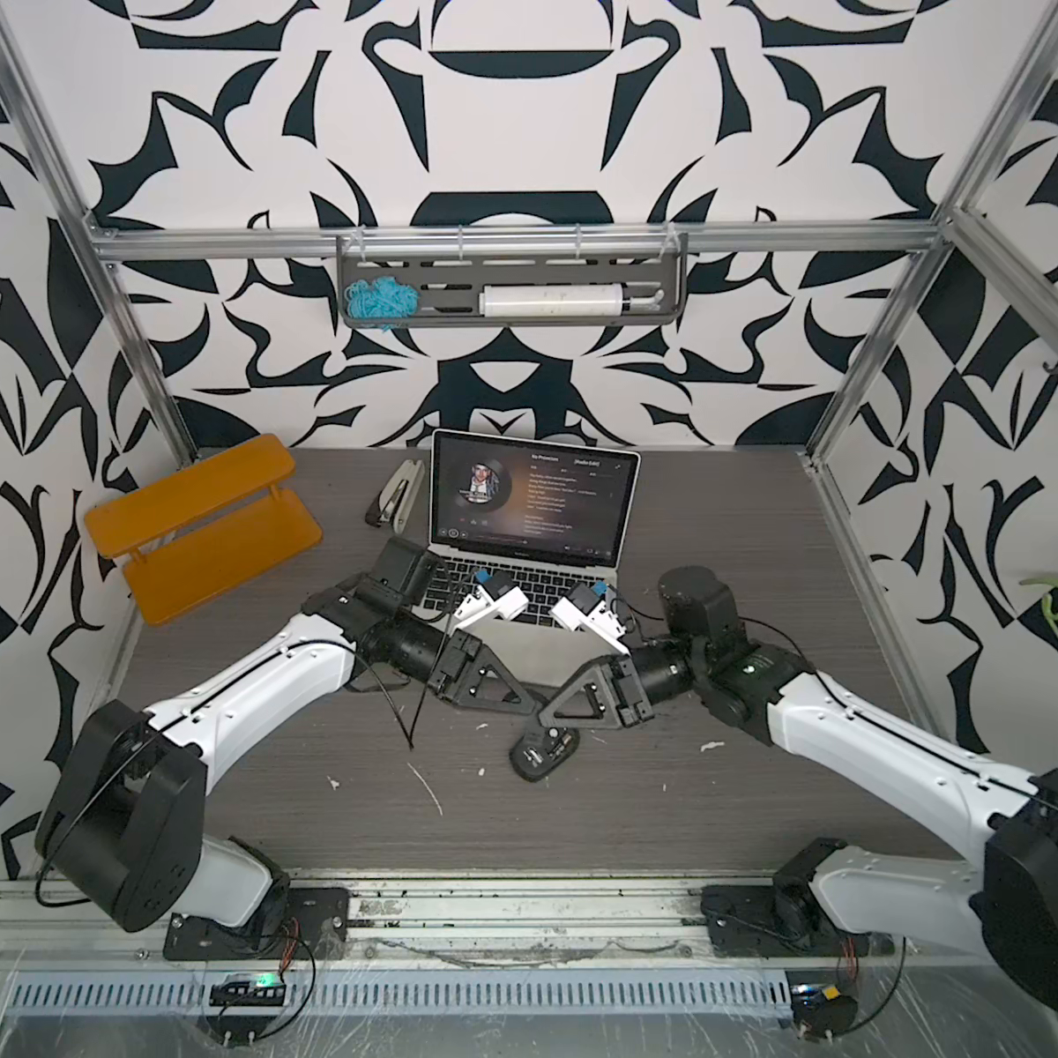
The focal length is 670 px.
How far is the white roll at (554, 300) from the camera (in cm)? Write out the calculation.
Opposite edges: (479, 300), (629, 300)
Actual span ~ 20.4 cm
Span in the image = 629 - 479 = 150 px
Depth = focal length * actual span / span in the image = 670 * 20.4 / 150 = 91.1 cm
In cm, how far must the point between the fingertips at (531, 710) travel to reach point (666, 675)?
13.8
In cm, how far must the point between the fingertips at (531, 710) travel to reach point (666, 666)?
14.1
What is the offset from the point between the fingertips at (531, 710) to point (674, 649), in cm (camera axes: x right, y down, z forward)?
14.3, -6.2, -0.2
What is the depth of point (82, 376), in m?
0.950
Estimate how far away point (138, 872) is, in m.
0.419
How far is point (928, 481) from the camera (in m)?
0.988
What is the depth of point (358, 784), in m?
0.854
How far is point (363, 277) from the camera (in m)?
0.938
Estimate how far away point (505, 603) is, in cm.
70.0
